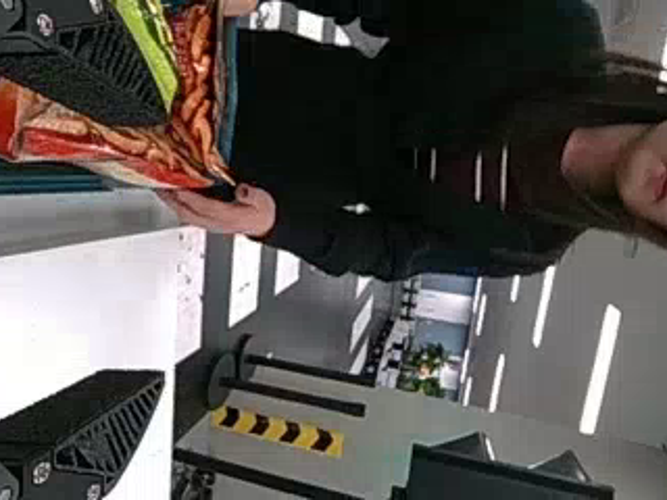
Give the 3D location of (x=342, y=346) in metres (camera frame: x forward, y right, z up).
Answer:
(6.541, 0.134, -1.402)

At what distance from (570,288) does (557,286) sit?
537mm

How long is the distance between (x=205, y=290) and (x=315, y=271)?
218.8 centimetres

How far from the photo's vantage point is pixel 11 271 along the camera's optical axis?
44.8cm

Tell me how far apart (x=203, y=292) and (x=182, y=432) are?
0.75 metres

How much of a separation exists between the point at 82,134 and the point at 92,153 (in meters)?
0.01

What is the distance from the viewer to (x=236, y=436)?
2.69 metres

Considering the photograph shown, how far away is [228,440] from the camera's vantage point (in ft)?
8.85

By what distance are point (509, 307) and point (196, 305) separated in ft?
25.38

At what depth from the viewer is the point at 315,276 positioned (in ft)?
14.89

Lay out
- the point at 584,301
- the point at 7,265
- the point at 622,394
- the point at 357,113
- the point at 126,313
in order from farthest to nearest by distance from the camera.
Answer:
the point at 584,301 → the point at 622,394 → the point at 357,113 → the point at 126,313 → the point at 7,265

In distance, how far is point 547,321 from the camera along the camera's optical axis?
597.2 cm

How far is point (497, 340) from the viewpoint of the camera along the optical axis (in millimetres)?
9540

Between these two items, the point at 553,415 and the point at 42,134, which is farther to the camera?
the point at 553,415

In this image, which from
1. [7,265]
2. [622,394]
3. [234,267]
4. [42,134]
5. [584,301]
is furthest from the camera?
[584,301]

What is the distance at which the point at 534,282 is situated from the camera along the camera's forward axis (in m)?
7.08

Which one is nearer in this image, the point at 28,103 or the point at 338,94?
the point at 28,103

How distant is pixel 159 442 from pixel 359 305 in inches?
266.02

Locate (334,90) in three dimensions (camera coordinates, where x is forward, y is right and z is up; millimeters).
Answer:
(789, 2, 279)

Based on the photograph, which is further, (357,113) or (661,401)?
(661,401)

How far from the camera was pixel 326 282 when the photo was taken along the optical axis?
16.296 feet

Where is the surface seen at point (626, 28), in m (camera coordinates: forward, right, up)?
(4.649, 3.038, 2.308)

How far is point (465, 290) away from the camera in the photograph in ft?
49.13
